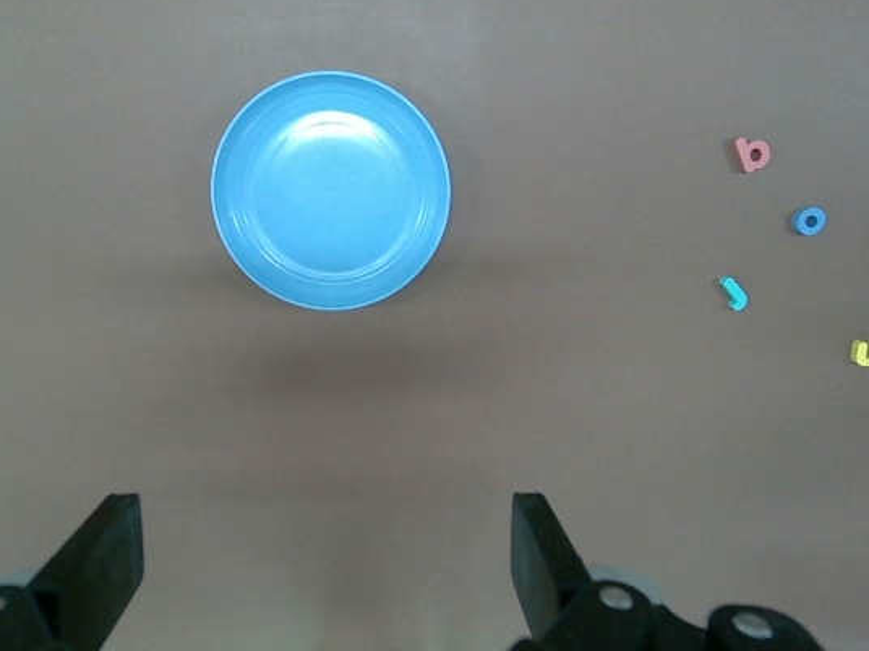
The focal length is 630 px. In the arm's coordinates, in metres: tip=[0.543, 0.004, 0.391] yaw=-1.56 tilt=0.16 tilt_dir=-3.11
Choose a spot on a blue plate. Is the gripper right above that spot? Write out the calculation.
Blue plate: pixel (328, 172)
Where the gripper would land: (354, 232)
Error right in the image ≈ -0.020 m
Error up in the image ≈ 0.052 m
Image right, in the arm's axes = (cos(yaw), sin(yaw)) = (cos(-1.56), sin(-1.56)) = (0.011, -1.000)
Image up, in the arm's axes = (-sin(yaw), cos(yaw)) = (1.000, 0.011)
Move = error right × image right + error up × image up = -0.020 × (0.011, -1.000) + 0.052 × (1.000, 0.011) = (0.052, 0.021) m
New position = tip + move = (0.543, 0.004) + (0.052, 0.021) = (0.595, 0.025) m
Distance to move = √(0.052² + 0.021²) = 0.056 m
Lined up (within 0.02 m)? 0.056 ≥ 0.02, so no
